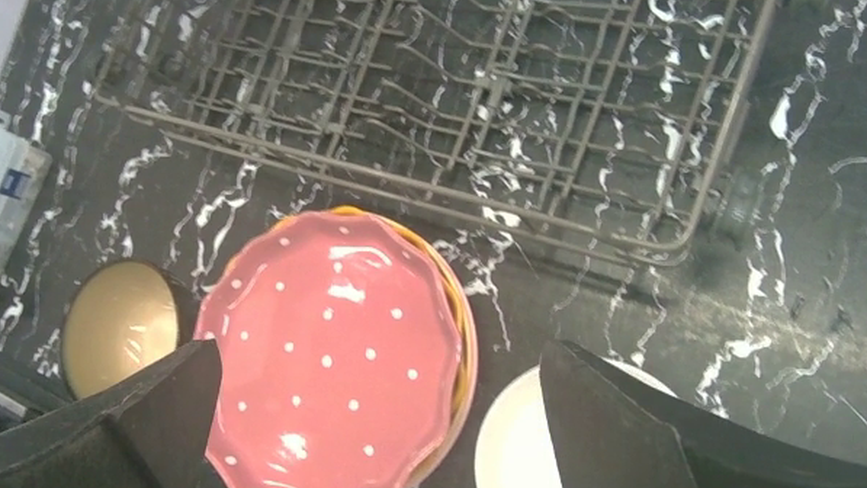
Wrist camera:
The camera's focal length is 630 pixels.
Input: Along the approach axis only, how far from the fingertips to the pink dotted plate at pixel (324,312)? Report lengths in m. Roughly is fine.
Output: I'd say 0.17 m.
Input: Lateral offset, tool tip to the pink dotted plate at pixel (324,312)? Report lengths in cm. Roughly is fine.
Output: Roughly 4 cm left.
